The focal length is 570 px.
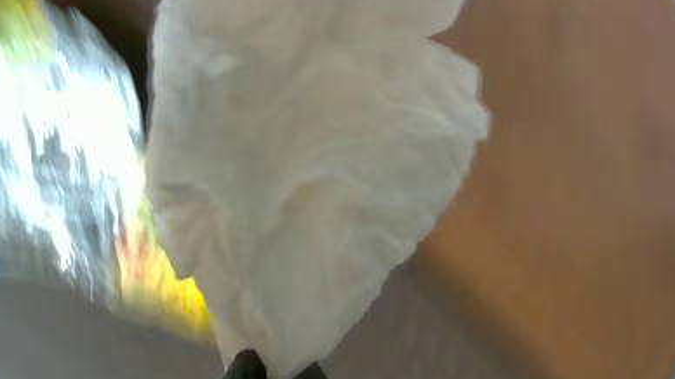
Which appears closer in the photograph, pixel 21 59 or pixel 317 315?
pixel 317 315

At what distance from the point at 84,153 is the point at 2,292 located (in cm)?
6.4

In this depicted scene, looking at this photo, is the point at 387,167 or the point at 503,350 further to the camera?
the point at 503,350

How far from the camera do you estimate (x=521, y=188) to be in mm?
348

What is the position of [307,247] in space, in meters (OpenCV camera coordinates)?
(-0.005, 0.010, 0.095)

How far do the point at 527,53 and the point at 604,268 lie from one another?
0.487 ft

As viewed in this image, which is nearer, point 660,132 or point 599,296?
point 599,296

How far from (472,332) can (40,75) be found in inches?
10.19

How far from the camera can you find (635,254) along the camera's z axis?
40.0cm

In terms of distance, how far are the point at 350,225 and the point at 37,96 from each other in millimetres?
174

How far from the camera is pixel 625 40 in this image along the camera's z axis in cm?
39.0

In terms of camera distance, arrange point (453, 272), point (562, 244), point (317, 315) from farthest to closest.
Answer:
point (562, 244), point (453, 272), point (317, 315)

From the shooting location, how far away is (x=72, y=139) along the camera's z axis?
0.723ft

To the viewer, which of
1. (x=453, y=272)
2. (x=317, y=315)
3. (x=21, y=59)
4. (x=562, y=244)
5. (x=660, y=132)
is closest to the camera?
(x=317, y=315)

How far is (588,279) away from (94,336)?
299 millimetres

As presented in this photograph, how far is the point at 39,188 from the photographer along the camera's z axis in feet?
0.699

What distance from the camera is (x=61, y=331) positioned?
0.220 m

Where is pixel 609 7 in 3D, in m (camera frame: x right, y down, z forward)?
(0.173, -0.117, 0.383)

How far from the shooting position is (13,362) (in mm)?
211

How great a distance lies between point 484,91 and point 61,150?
229 millimetres

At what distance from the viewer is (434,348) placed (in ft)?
1.036

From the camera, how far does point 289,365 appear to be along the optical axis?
0.087 m

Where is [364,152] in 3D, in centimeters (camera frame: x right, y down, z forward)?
(0.4, -0.7, 10.0)
